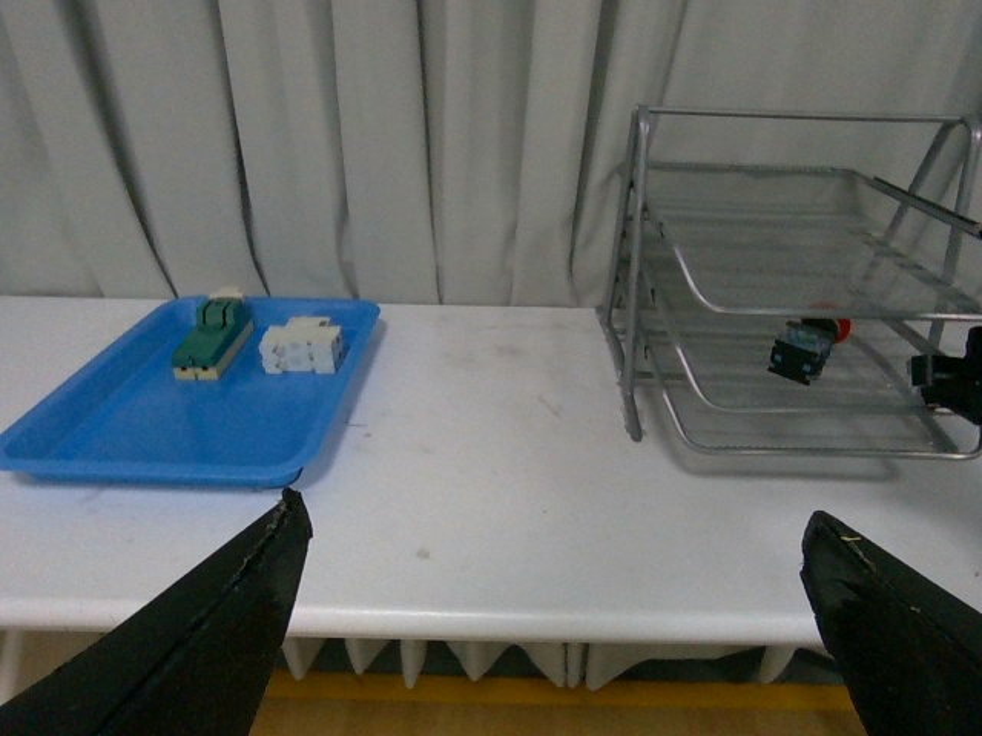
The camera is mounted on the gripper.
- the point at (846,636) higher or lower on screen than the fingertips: lower
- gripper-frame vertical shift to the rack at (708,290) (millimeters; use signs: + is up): -88
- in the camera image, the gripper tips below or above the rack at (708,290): below
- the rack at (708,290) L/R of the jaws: right
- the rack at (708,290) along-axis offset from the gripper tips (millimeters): 313
